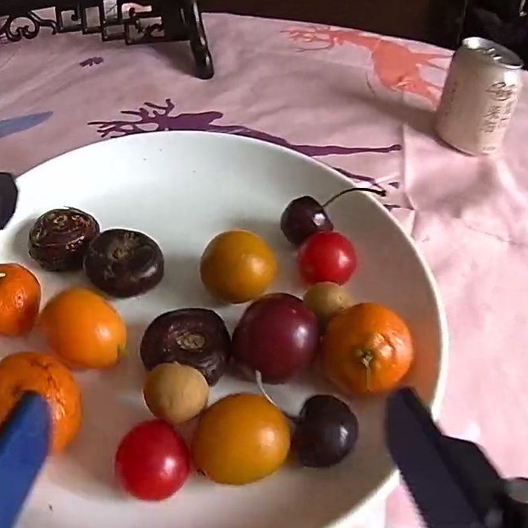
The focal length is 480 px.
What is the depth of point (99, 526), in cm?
16.3
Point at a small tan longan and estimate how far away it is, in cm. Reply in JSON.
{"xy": [175, 394], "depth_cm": 17.8}
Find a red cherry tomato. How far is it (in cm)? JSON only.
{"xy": [152, 460], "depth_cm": 16.5}
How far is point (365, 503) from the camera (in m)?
0.15
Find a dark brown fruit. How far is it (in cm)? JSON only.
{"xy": [186, 343], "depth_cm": 20.7}
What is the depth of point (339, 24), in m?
0.98
